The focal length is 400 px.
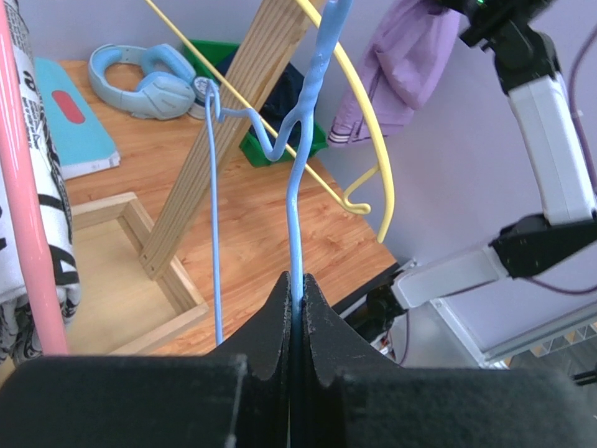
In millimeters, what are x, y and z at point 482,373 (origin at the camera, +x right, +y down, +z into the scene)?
(15, 12, 33)

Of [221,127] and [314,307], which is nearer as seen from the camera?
[314,307]

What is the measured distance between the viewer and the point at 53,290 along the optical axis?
18.4cm

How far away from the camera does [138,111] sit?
0.818 meters

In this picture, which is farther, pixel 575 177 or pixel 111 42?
pixel 111 42

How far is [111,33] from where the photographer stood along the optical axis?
2.780 ft

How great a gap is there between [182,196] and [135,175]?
0.286 meters

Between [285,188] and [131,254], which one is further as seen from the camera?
[285,188]

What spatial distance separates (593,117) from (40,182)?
0.844 metres

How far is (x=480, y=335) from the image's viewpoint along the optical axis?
97.2 centimetres

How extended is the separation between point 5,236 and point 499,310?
963mm

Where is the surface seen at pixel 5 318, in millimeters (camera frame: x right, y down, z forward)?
(-202, 65, 275)

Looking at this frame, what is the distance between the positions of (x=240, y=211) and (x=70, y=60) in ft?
1.549

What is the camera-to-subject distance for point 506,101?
2.594ft

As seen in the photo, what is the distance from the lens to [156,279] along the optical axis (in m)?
0.642

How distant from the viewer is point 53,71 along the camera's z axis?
0.764 meters

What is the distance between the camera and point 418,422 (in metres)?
0.031

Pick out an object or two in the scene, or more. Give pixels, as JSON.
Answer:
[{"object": "empty blue wire hanger", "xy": [293, 210]}]
